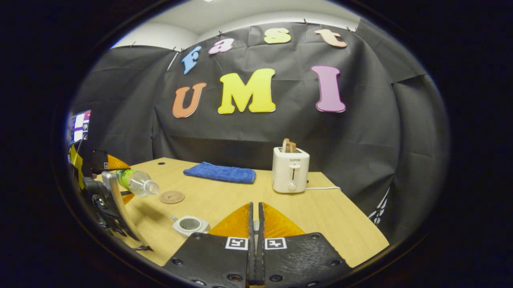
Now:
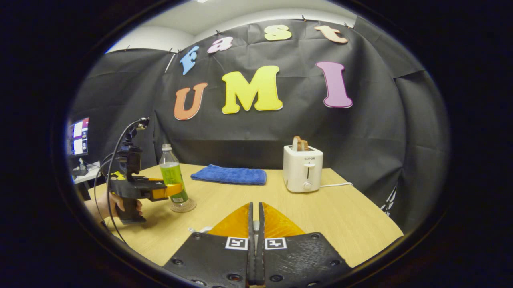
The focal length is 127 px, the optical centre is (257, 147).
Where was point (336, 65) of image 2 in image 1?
[331, 69]
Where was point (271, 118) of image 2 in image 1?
[263, 120]
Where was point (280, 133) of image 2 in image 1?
[272, 134]
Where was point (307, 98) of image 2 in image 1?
[300, 102]
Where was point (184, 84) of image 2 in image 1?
[185, 83]
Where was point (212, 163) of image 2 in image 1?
[205, 161]
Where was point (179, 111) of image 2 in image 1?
[178, 109]
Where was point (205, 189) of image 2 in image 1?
[195, 185]
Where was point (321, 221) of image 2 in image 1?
[302, 222]
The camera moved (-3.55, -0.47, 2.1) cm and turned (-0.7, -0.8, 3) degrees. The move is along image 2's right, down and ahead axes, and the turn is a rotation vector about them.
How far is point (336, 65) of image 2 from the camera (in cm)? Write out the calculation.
In image 1: (331, 69)
Lens distortion: too large to triangulate
Depth ≈ 42.9 cm
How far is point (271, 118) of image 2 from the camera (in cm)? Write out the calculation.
In image 1: (263, 120)
Lens distortion: small
Without the rotation = (263, 120) rotated by (0.7, 0.8, -3) degrees = (263, 118)
Parallax in x = 263 - 271 = -8 px, too small to triangulate
Depth ≈ 61.4 cm
